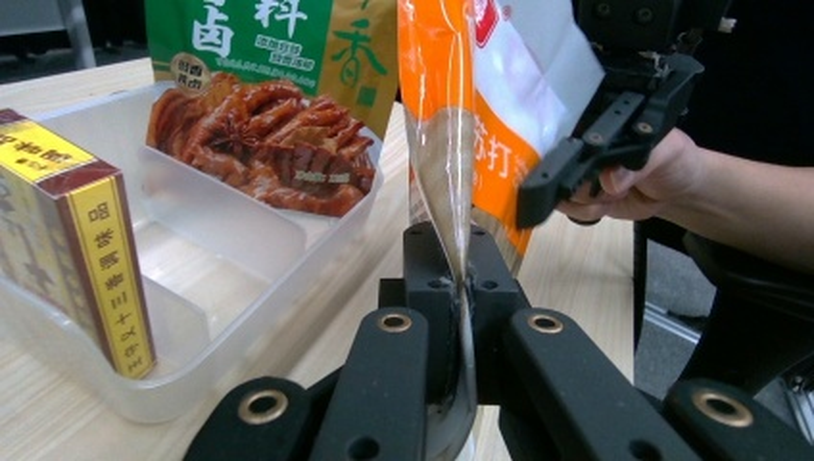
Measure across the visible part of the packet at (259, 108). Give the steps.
True size ~ 15.3 cm
Edges: (154, 108), (390, 108)
Size in the image = 390 - 154 = 236 px
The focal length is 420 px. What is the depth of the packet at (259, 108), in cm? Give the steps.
Depth = focal length * true size / size in the image = 420 * 15.3 / 236 = 27.2 cm
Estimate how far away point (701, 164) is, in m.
0.263
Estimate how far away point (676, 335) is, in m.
1.372
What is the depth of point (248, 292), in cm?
27.2
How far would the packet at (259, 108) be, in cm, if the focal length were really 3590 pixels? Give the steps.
Depth = focal length * true size / size in the image = 3590 * 15.3 / 236 = 232.7 cm
